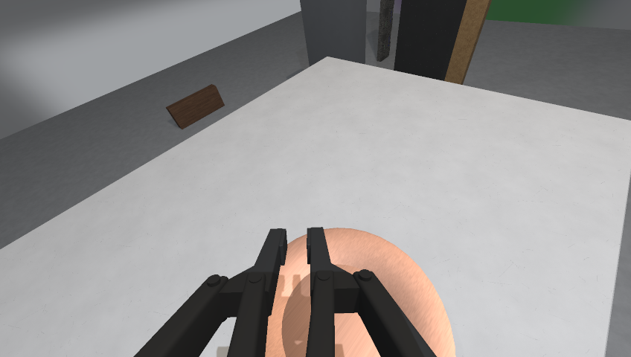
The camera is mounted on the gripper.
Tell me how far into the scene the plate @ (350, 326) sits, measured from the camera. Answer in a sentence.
It's about 30.2 cm away.
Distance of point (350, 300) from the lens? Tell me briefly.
Depth: 8.4 cm.
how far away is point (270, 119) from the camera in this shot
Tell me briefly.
About 66.5 cm.
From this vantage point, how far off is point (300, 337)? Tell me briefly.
30.2 cm from the camera.
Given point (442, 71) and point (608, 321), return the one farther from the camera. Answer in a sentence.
It's point (442, 71).
